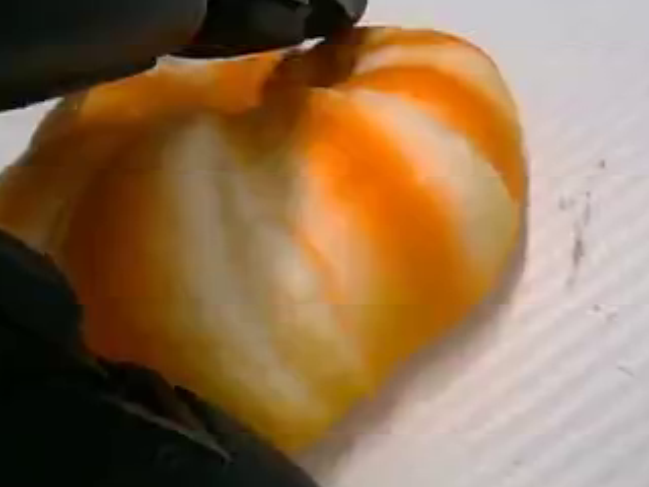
The nearer to the camera, of the orange-and-white striped bread at (309, 210) and point (577, 153), is the orange-and-white striped bread at (309, 210).
The nearer to the camera, of point (240, 281) and point (487, 94), is point (240, 281).
distance from point (566, 410) to the orange-and-white striped bread at (309, 210) is roughly 6 centimeters
The camera sees point (232, 323) at a depth of 12 centimeters.
The distance from the camera to point (155, 285) comes out to 12 centimeters.
The distance from the camera to point (566, 410) is 14 centimeters.
The distance from the camera to point (327, 254) is 13 centimeters.
